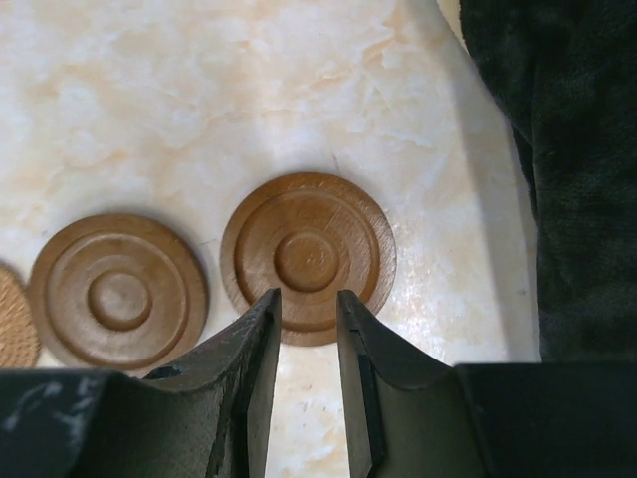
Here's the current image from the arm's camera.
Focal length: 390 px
What distance along the pointing axis separates the jaws from the dark wooden coaster seen at [309, 234] (centimeters)? Roughly is fine. Number only. -> 8
Is the pointing axis of your fingers within 2.7 centimeters of the dark wooden coaster seen at [309, 234]? Write 1 for yes and 0 for no. -> 0
How far are the pincers' tips from the woven coaster seen at [18, 336] (centimeters)? Roughly is fine. Number only. -> 22
